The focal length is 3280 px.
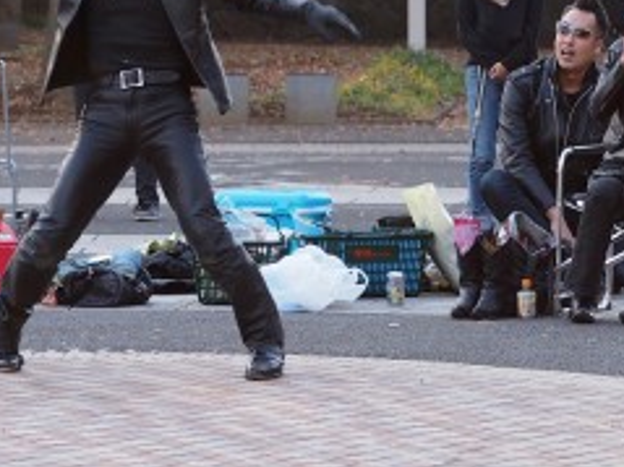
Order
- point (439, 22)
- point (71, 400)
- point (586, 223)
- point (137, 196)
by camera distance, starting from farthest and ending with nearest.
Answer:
1. point (439, 22)
2. point (137, 196)
3. point (586, 223)
4. point (71, 400)

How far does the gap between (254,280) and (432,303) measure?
3.13 m

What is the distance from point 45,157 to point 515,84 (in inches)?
394

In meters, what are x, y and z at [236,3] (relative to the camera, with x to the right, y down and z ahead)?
(-0.26, -0.80, 11.37)

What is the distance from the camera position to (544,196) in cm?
1429

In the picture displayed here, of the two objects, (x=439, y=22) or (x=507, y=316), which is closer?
(x=507, y=316)

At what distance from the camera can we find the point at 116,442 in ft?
32.7

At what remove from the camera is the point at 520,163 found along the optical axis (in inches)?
567

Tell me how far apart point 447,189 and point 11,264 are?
9.87 meters

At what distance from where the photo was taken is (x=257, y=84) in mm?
32158

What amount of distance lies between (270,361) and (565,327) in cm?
243

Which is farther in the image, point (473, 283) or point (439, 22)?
point (439, 22)

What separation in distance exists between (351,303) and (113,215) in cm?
464

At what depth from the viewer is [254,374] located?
11497 mm

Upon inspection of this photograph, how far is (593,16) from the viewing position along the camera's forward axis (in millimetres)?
14396

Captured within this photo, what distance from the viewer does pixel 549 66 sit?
14593 millimetres

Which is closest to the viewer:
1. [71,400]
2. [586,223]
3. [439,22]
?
[71,400]

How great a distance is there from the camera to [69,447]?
32.4 ft

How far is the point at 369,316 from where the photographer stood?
13979mm

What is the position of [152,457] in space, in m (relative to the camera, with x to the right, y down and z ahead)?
(-0.47, 0.66, 9.67)

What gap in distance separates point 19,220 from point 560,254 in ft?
12.1

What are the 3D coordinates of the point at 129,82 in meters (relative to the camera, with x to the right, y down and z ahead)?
(-0.64, -0.53, 11.40)
